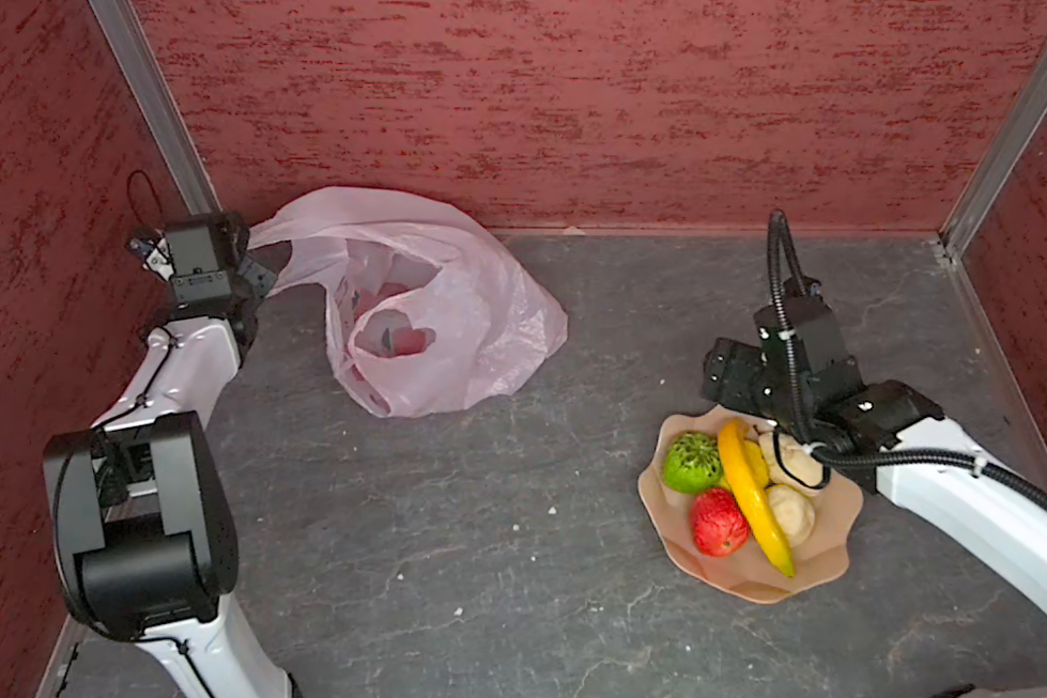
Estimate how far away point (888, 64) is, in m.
1.035
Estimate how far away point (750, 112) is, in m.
1.090
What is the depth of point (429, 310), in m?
0.932
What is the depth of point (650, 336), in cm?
111.1
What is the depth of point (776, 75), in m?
1.044
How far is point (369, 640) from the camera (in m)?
0.846
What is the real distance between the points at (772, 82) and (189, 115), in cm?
82.0
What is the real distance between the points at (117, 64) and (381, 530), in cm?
68.8
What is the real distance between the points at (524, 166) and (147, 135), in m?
0.532
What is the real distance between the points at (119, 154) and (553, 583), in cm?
77.5
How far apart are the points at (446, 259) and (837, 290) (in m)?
0.613
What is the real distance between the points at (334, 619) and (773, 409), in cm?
53.5
